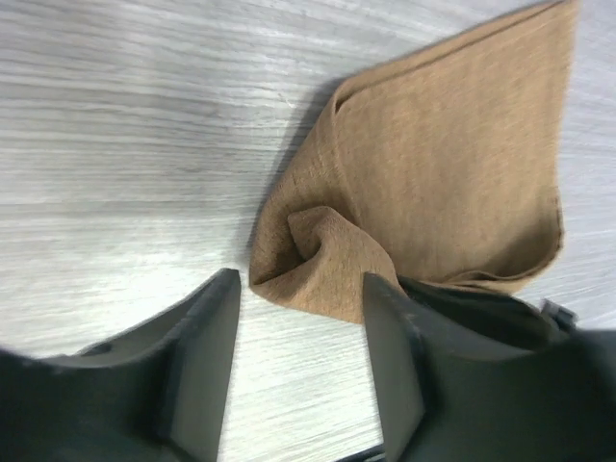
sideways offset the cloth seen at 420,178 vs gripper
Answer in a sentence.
The sideways correction needed to align the end effector with the cloth seen at 420,178 is 7.5 centimeters to the right.
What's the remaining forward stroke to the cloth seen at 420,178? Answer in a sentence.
Counting only the direction the gripper points, the cloth seen at 420,178 is ahead of the jaw tips by 9.8 centimeters.
